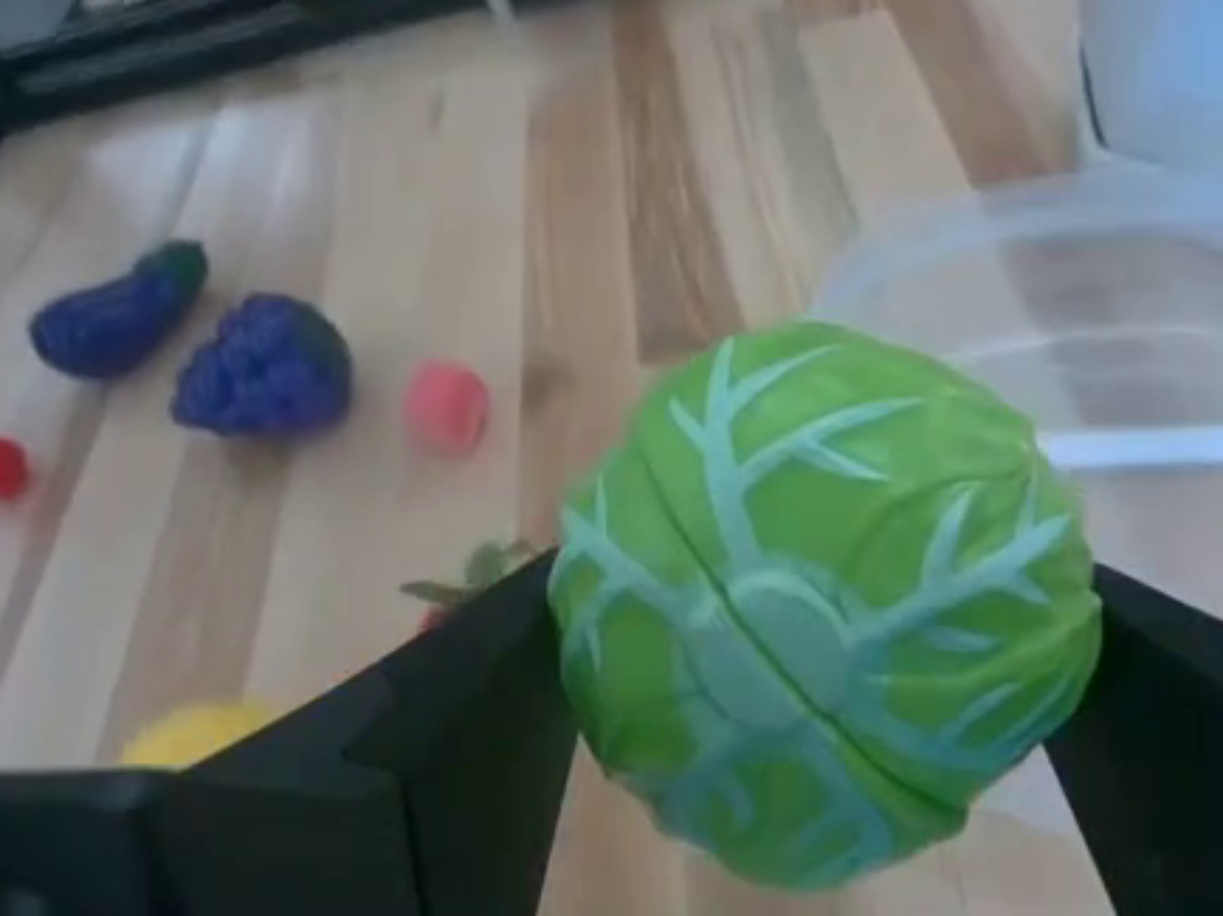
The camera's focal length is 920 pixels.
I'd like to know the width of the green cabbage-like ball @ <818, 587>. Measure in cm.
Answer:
About 4.8 cm across.
